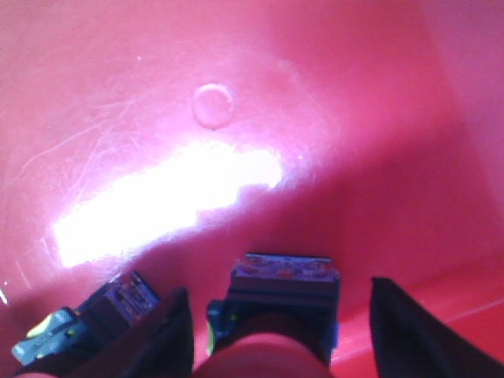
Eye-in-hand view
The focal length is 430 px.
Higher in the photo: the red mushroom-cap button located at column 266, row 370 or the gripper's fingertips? The gripper's fingertips.
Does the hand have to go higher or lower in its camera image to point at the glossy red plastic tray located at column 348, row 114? Up.
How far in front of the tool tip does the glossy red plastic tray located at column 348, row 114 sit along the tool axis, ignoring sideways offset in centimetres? 5.6cm.
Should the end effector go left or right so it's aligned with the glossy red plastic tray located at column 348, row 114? Right.
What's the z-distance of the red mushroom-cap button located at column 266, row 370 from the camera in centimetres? 8.4cm.
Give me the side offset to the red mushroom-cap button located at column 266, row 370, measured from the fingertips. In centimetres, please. Left 0.5cm.
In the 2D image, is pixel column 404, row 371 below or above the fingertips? Below.
